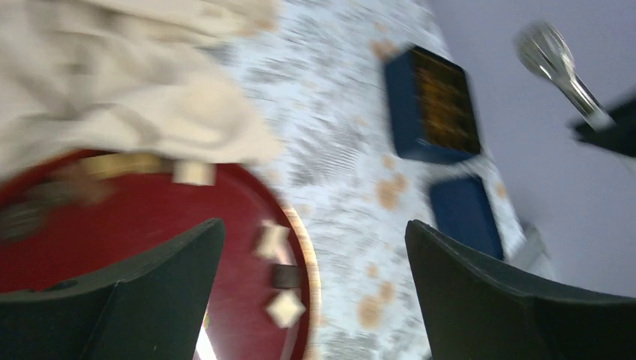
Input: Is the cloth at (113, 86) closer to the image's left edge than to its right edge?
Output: yes
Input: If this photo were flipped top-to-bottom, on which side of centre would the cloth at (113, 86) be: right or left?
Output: left
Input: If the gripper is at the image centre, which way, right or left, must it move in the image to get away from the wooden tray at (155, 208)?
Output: right
